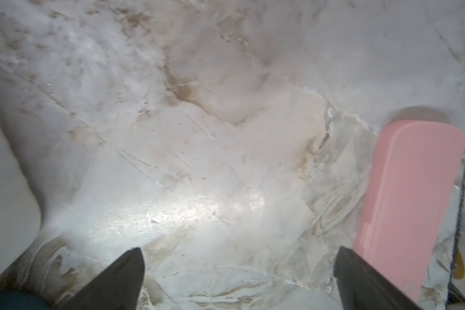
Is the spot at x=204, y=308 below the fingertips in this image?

yes

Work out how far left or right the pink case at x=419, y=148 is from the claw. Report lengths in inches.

right by 6.3 in

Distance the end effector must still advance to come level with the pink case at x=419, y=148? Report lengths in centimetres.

10.3 cm

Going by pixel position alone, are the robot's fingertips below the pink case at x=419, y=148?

yes

